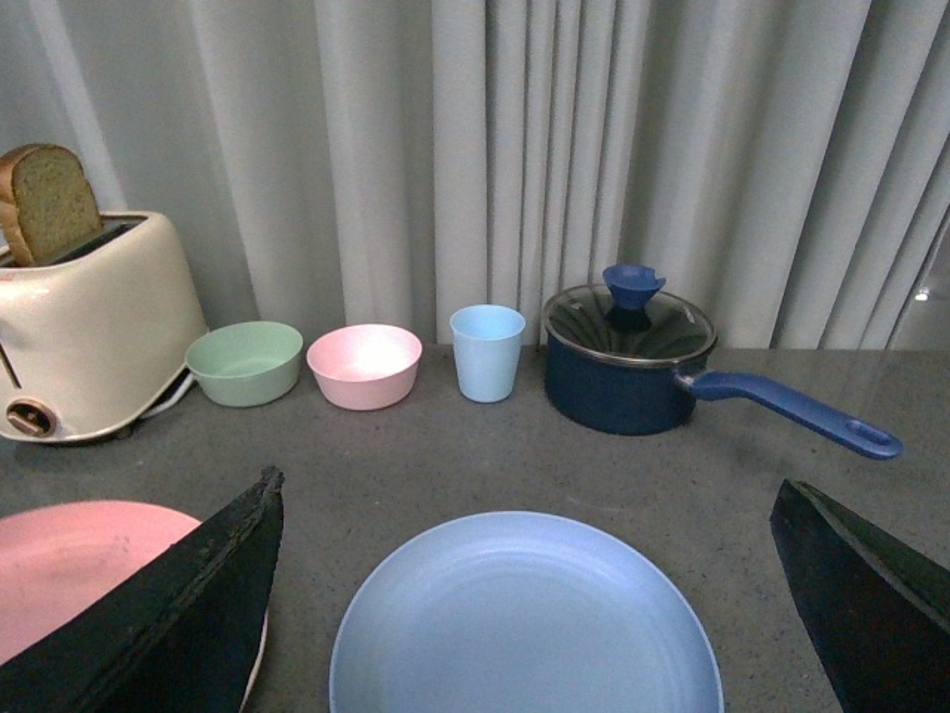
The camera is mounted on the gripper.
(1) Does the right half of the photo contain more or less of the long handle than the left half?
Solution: more
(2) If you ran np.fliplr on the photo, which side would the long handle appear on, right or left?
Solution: left
